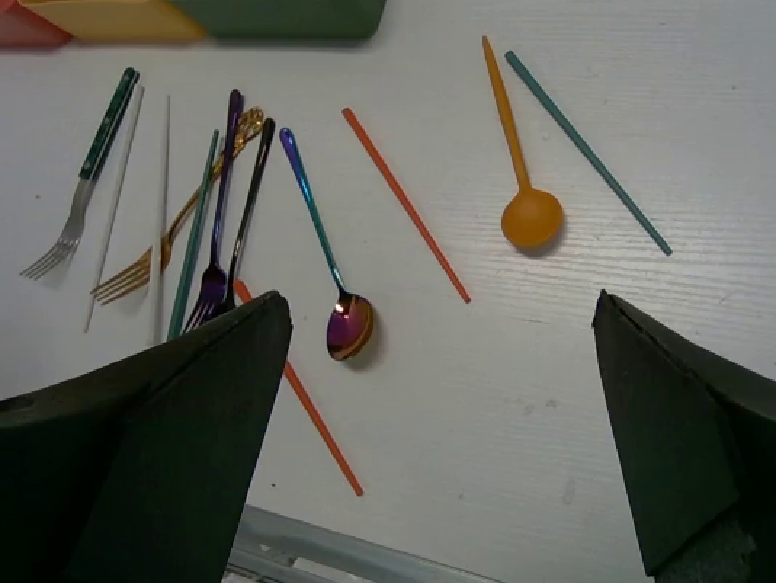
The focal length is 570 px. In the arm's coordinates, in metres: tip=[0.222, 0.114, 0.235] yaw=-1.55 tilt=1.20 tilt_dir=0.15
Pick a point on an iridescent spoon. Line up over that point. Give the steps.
Iridescent spoon: at (327, 249)
Spot straight below the gripper: (568, 371)
Error right in the picture: about -0.175 m
Error up in the picture: about 0.092 m
Picture right, in the arm's axes = (cos(yaw), sin(yaw)) = (cos(-1.55), sin(-1.55)) = (0.021, -1.000)
Picture up, in the arm's axes = (-sin(yaw), cos(yaw)) = (1.000, 0.021)
Move = error right * picture right + error up * picture up = -0.175 * (0.021, -1.000) + 0.092 * (1.000, 0.021) = (0.088, 0.177) m
Goal = tip + move = (0.222, 0.114) + (0.088, 0.177) = (0.310, 0.291) m
Distance to move = sqrt(0.088^2 + 0.177^2) = 0.198 m
Lined up already (within 0.02 m)? 0.198 >= 0.02, so no
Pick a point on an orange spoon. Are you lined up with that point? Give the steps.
Orange spoon: at (520, 169)
Spot straight below the gripper: (568, 371)
Error right in the picture: about -0.026 m
Error up in the picture: about 0.137 m
Picture right, in the arm's axes = (cos(yaw), sin(yaw)) = (cos(-1.55), sin(-1.55)) = (0.021, -1.000)
Picture up, in the arm's axes = (-sin(yaw), cos(yaw)) = (1.000, 0.021)
Move = error right * picture right + error up * picture up = -0.026 * (0.021, -1.000) + 0.137 * (1.000, 0.021) = (0.136, 0.029) m
Goal = tip + move = (0.222, 0.114) + (0.136, 0.029) = (0.358, 0.143) m
Distance to move = sqrt(0.136^2 + 0.029^2) = 0.139 m
Lined up (within 0.02 m)? 0.139 >= 0.02, so no
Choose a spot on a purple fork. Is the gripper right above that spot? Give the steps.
Purple fork: at (218, 212)
Spot straight below the gripper: (568, 371)
Error right in the picture: about -0.279 m
Error up in the picture: about 0.130 m
Picture right, in the arm's axes = (cos(yaw), sin(yaw)) = (cos(-1.55), sin(-1.55)) = (0.021, -1.000)
Picture up, in the arm's axes = (-sin(yaw), cos(yaw)) = (1.000, 0.021)
Move = error right * picture right + error up * picture up = -0.279 * (0.021, -1.000) + 0.130 * (1.000, 0.021) = (0.124, 0.282) m
Goal = tip + move = (0.222, 0.114) + (0.124, 0.282) = (0.346, 0.396) m
Distance to move = sqrt(0.124^2 + 0.282^2) = 0.308 m
Lined up (within 0.02 m)? 0.308 >= 0.02, so no
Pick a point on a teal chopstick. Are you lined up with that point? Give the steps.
Teal chopstick: at (589, 154)
Spot straight below the gripper: (568, 371)
Error right in the picture: about 0.021 m
Error up in the picture: about 0.142 m
Picture right, in the arm's axes = (cos(yaw), sin(yaw)) = (cos(-1.55), sin(-1.55)) = (0.021, -1.000)
Picture up, in the arm's axes = (-sin(yaw), cos(yaw)) = (1.000, 0.021)
Move = error right * picture right + error up * picture up = 0.021 * (0.021, -1.000) + 0.142 * (1.000, 0.021) = (0.142, -0.018) m
Goal = tip + move = (0.222, 0.114) + (0.142, -0.018) = (0.364, 0.096) m
Distance to move = sqrt(0.142^2 + (-0.018)^2) = 0.143 m
Lined up (within 0.02 m)? 0.143 >= 0.02, so no
